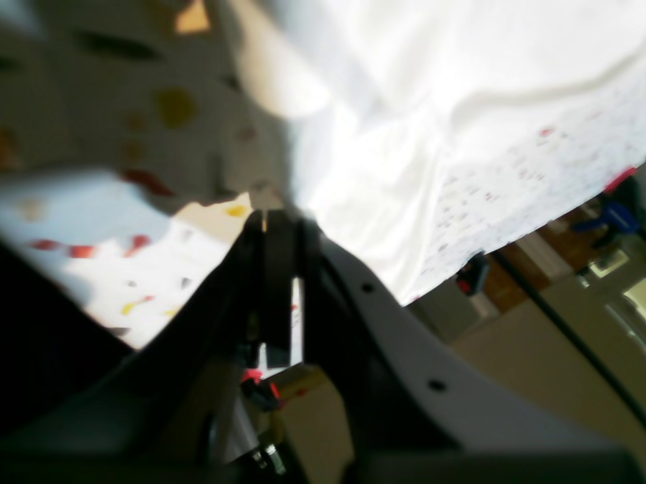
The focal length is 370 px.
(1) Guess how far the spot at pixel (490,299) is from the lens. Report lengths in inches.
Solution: 64.6 inches
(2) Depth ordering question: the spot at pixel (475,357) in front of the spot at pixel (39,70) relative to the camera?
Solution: no
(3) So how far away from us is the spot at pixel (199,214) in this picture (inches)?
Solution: 5.5 inches
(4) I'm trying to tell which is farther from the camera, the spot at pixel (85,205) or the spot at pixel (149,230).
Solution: the spot at pixel (149,230)
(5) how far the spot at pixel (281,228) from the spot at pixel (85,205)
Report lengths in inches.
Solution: 2.5 inches
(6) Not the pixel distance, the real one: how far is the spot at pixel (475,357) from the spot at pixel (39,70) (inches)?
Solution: 70.3 inches
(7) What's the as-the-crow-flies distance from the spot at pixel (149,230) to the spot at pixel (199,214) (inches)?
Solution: 0.8 inches
